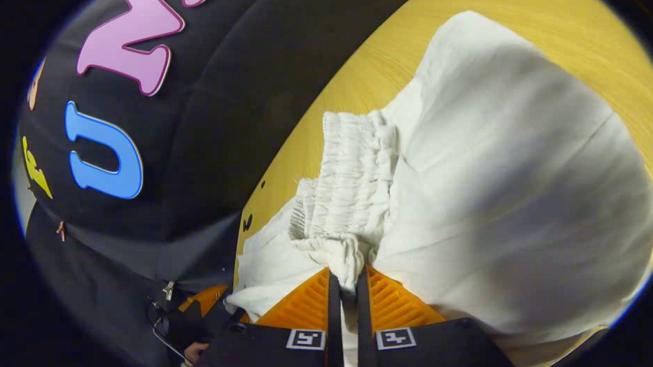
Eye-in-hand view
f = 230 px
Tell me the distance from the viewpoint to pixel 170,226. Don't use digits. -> Sixty-three centimetres
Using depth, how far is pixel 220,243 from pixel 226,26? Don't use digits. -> Seventy-five centimetres
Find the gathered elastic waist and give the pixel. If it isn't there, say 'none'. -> 346,188
